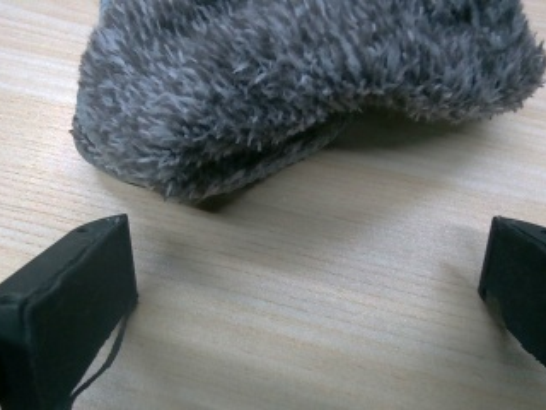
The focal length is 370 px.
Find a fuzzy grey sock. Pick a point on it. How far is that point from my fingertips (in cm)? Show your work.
Where the fingertips would meet: at (303, 226), depth ~ 11.2 cm
Fuzzy grey sock: at (297, 84), depth ~ 7.8 cm
Forward = object depth - fingertip depth = 7.8 - 11.2 = -3.4 cm
Right of the fingertips ~ -0.4 cm
Down from the fingertips ~ -3.2 cm
Distance = sqrt(forward**2 + right**2 + down**2) = sqrt((-3.4)**2 + (-0.4)**2 + (-3.2)**2) = 4.7 cm
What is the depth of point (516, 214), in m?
0.110
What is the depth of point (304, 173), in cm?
11.6
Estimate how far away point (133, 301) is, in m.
0.094
